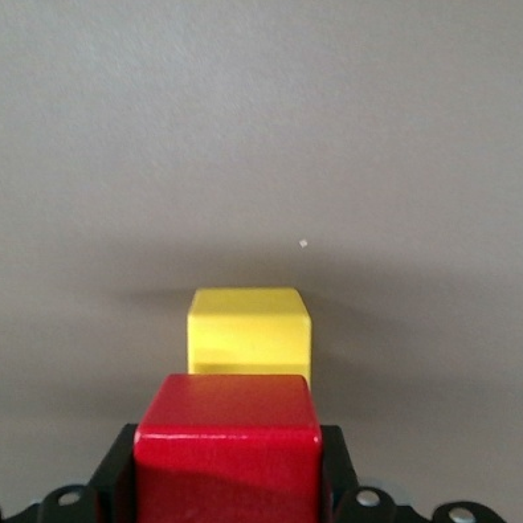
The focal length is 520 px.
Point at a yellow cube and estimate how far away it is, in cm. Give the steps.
Pixel: (246, 330)
Endpoints: (187, 336), (311, 336)
Size in pixels = 311 - 187 = 124 px
Actual size ≈ 4.8 cm
Depth = focal length * actual size / size in pixels = 520 * 4.8 / 124 = 20.1 cm
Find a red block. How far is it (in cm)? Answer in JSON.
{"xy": [227, 465], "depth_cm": 13.6}
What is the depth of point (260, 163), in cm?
24.3
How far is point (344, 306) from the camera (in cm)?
25.8
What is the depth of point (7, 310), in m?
0.250
